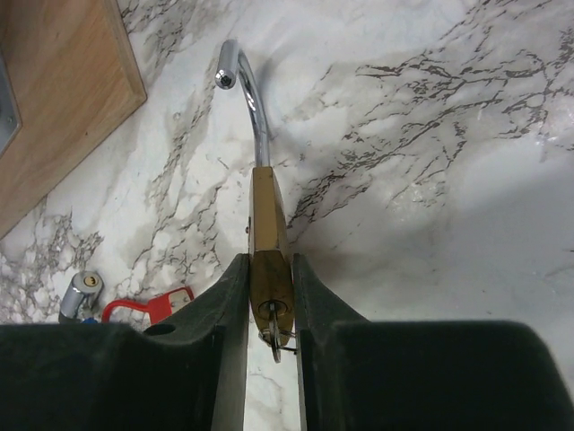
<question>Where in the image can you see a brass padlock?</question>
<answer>(267, 220)</answer>
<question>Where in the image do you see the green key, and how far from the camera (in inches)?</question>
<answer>I don't see the green key anywhere in the frame.</answer>
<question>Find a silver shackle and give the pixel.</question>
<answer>(252, 111)</answer>
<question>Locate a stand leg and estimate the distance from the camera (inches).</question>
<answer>I don't see a stand leg.</answer>
